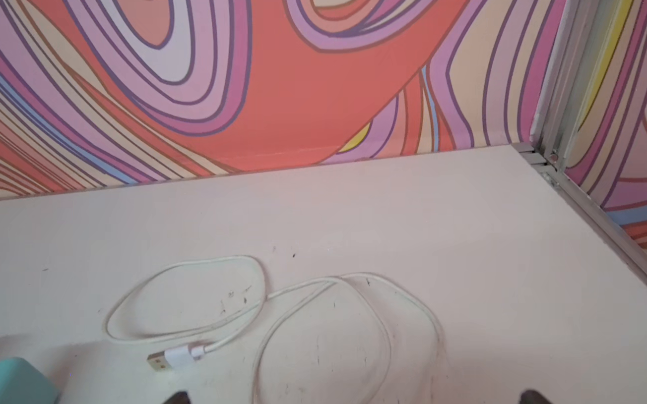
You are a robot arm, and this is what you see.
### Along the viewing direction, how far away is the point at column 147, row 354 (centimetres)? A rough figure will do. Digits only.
24

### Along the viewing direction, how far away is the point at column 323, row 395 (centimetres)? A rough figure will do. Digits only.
20

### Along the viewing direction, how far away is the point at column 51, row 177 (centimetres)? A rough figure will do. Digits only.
47

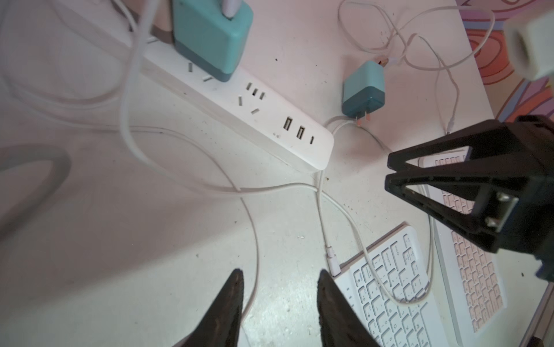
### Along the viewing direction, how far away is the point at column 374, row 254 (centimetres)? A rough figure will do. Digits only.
22

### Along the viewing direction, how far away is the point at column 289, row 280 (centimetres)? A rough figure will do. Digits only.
17

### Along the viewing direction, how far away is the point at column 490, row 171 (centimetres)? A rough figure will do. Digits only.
13

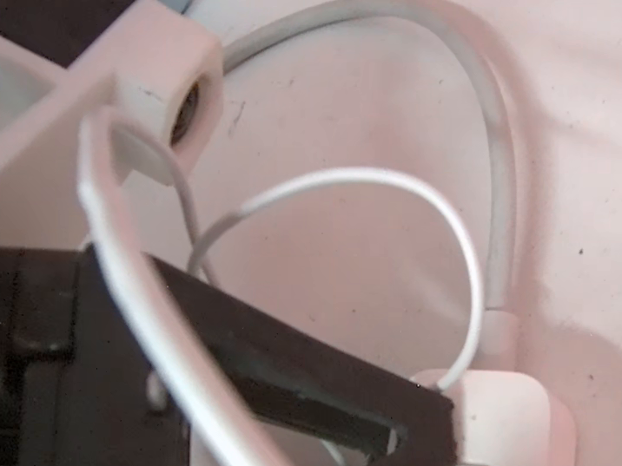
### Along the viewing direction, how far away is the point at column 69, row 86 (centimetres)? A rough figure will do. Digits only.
15

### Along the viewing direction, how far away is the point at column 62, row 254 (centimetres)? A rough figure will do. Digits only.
12

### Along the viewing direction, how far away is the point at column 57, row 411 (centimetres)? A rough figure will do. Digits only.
11

